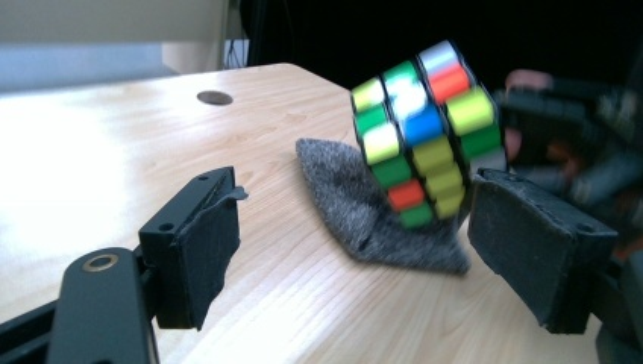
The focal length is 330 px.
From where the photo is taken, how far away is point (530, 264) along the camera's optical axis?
0.08 metres

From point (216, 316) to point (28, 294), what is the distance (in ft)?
0.35

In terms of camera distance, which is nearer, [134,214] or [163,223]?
[163,223]

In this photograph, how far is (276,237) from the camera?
27.3cm

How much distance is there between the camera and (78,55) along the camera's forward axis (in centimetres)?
166.6

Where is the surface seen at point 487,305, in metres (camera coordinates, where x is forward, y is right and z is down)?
(0.266, 0.135, 0.100)

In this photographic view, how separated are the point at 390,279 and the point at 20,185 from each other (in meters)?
0.30

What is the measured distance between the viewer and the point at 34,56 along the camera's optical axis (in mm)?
1294

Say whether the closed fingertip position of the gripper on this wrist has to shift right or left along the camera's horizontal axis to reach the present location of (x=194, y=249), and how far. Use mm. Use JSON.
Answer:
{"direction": "left", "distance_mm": 38}

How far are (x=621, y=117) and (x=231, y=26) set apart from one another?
6.240ft

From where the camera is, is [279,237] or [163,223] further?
[279,237]

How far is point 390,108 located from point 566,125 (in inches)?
3.96

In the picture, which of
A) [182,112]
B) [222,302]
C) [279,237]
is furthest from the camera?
[182,112]

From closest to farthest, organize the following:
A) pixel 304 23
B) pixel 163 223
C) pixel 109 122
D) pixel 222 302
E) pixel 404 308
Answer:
pixel 163 223 → pixel 222 302 → pixel 404 308 → pixel 109 122 → pixel 304 23

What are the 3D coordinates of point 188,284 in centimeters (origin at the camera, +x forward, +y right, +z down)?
(7.1, -2.8, 2.2)

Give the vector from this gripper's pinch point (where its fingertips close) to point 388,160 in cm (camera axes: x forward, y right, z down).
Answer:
(9.6, 3.3, -1.6)

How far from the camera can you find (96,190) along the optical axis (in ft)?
0.88

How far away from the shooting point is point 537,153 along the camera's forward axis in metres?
0.22

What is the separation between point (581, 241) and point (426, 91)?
6.26 inches

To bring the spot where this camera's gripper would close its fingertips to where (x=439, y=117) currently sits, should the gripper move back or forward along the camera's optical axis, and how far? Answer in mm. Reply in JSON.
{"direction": "forward", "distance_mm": 85}

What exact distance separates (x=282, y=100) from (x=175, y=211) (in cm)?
45.2

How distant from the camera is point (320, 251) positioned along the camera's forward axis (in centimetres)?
27.2

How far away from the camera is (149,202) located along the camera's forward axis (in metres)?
0.27

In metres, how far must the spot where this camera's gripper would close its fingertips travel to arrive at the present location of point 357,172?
0.21

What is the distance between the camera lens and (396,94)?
0.719 ft

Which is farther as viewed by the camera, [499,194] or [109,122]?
[109,122]

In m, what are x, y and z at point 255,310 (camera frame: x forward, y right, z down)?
(0.215, -0.043, 0.084)
